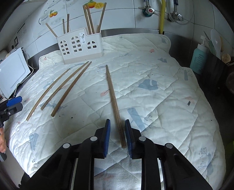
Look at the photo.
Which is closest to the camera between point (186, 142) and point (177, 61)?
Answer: Point (186, 142).
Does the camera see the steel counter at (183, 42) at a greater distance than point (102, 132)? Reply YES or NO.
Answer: YES.
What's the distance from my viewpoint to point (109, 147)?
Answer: 11.0 cm.
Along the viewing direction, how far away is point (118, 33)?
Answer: 32.7 cm.
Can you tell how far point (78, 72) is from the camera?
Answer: 26.5 cm.
